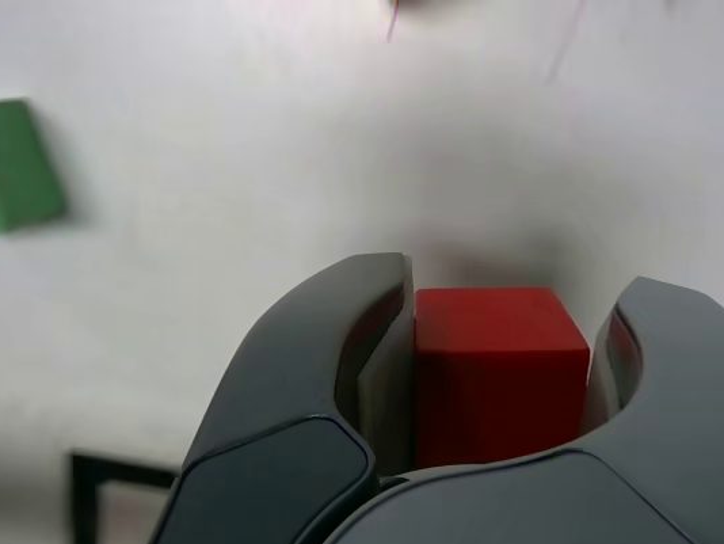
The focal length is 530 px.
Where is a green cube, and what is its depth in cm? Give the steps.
Pixel: (10, 185)
Opposite edges: (16, 99), (16, 228)
Size in the image = 228 - 99 = 129 px
True size ≈ 4.6 cm
Depth = focal length * true size / size in the image = 530 * 4.6 / 129 = 18.9 cm
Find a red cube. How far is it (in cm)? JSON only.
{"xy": [499, 368], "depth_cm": 11.2}
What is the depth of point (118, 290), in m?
0.222
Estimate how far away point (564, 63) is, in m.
0.182
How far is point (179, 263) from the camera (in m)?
0.216
